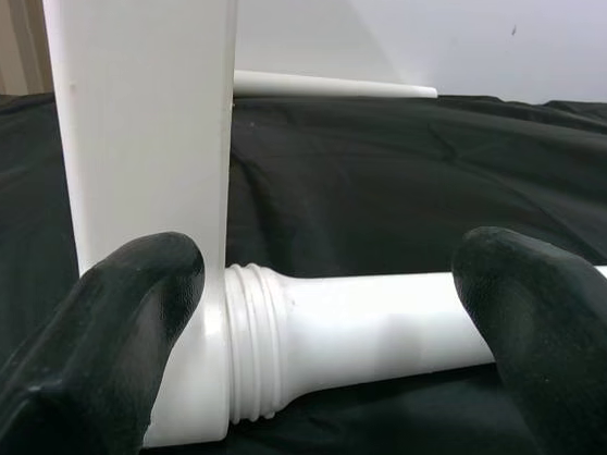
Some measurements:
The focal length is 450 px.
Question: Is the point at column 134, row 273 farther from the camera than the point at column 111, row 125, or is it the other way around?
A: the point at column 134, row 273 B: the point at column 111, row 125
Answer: B

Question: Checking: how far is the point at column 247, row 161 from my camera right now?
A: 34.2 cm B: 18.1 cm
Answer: A

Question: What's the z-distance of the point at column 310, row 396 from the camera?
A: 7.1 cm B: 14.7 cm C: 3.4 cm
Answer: B

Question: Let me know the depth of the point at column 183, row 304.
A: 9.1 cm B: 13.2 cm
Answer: A

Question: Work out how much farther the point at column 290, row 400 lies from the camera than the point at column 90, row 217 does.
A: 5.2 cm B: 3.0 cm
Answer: B

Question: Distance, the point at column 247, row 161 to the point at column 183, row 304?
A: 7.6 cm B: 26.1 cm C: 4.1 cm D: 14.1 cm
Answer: B

